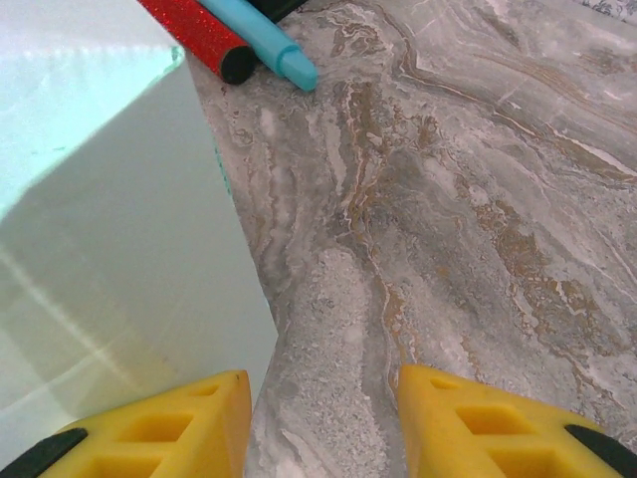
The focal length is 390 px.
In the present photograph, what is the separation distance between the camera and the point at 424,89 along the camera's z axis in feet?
1.083

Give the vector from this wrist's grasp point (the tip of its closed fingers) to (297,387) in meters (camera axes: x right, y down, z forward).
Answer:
(-0.016, 0.061, 0.158)

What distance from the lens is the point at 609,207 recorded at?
10.37 inches

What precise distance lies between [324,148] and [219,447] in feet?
0.912

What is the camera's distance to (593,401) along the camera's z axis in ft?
0.725

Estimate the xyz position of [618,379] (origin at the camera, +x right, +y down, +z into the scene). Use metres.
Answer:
(0.173, 0.081, 0.223)

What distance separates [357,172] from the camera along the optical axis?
1.012 feet

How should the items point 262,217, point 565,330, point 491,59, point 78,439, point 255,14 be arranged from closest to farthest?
point 78,439, point 565,330, point 262,217, point 491,59, point 255,14

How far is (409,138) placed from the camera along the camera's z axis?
313 mm

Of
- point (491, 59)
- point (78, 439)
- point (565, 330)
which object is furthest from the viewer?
point (491, 59)

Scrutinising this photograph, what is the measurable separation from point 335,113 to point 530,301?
21.2cm

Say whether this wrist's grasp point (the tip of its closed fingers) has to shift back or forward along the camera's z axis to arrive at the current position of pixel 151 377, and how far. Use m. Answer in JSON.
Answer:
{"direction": "back", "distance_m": 0.018}

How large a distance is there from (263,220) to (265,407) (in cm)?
13.6

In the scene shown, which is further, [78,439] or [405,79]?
[405,79]

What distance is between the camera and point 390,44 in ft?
1.174

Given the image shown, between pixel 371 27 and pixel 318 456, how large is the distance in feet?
1.199

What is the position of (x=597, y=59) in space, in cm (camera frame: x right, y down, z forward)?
(22.6, -14.6, 31.3)

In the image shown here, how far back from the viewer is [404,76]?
340 mm

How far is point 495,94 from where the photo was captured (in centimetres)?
31.6

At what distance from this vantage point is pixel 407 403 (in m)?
0.085

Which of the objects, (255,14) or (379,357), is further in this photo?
(255,14)

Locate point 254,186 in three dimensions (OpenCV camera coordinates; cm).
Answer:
(-5.4, -4.3, 32.0)

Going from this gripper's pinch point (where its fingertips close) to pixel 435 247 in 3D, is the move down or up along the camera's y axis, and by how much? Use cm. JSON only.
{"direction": "up", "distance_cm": 3.0}

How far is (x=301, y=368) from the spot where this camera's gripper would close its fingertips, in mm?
171

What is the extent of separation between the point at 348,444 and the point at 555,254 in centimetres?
18.2

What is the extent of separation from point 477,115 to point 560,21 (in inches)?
4.91

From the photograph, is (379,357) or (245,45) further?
(245,45)
